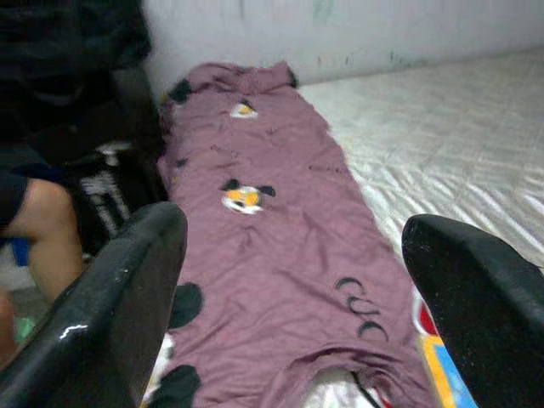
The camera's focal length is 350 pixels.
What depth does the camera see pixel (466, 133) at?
That's 37.4 in.
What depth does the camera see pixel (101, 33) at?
That's 34.4 in.
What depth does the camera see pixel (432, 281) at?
That's 3.5 in.
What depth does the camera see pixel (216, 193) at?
That's 31.7 in.
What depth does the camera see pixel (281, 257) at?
That's 24.2 in.
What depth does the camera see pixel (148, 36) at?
That's 39.0 in.
